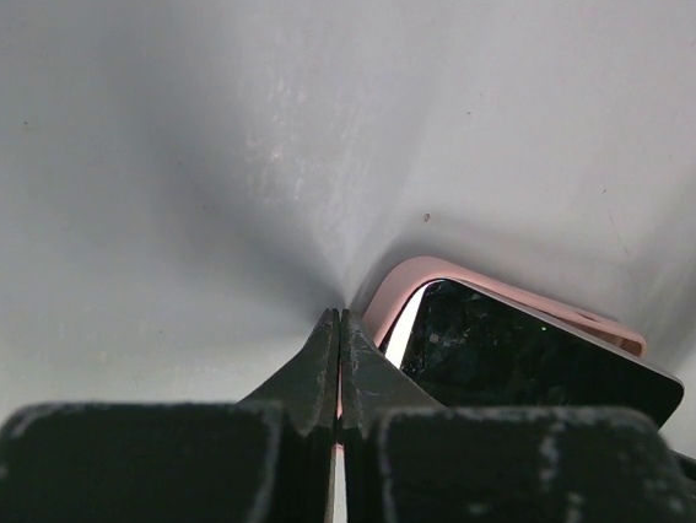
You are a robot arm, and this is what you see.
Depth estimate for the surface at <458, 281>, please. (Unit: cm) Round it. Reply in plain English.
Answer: The z-distance from the camera to the surface at <458, 281> is 14 cm.
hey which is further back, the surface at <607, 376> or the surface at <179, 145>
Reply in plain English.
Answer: Of the surface at <607, 376> and the surface at <179, 145>, the camera is farther from the surface at <607, 376>.
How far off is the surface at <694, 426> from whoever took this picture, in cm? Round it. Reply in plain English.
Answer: From the viewpoint of this photo, the surface at <694, 426> is 32 cm away.
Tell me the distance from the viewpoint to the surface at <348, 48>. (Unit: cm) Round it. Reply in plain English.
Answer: The camera is separated from the surface at <348, 48> by 11 cm.
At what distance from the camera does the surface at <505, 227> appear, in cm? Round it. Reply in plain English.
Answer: As far as I can tell, the surface at <505, 227> is 16 cm from the camera.
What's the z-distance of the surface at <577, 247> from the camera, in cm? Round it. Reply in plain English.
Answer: The surface at <577, 247> lies at roughly 18 cm from the camera.
